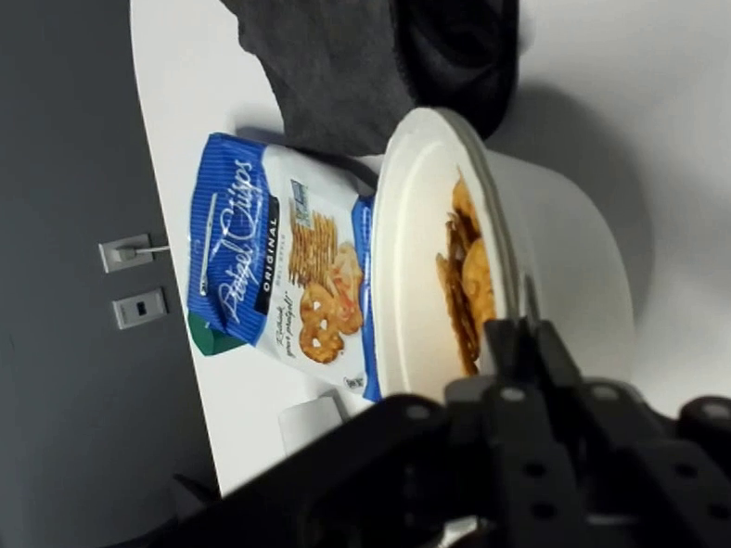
Operator: If you measured from the camera, would the spot at x=522, y=452 or the spot at x=237, y=204 be closer?
Robot: the spot at x=522, y=452
Operator: is the camera less than 40 mm away from the spot at x=527, y=459
Answer yes or no.
Robot: no
Operator: Give the depth of the spot at x=724, y=156 relative to the camera.
Robot: 218 mm
Operator: What is the distance between the camera and the spot at x=124, y=287?
Robot: 1618 mm
Operator: How far is the spot at x=700, y=388 from me, looking through this camera?
Robot: 244 mm
